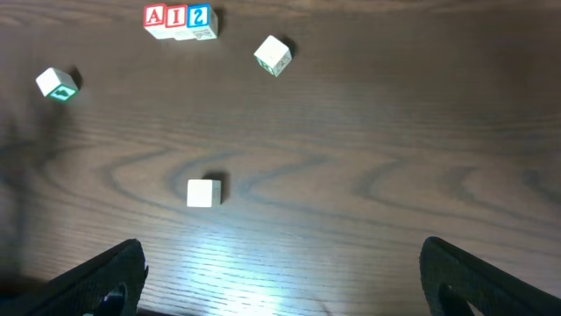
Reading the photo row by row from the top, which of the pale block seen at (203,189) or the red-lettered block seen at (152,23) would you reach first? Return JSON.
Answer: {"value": "the red-lettered block"}
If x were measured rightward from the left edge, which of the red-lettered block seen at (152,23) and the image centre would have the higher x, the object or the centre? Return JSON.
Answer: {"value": "the centre"}
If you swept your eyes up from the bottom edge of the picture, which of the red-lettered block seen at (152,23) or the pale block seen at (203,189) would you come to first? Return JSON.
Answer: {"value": "the pale block"}
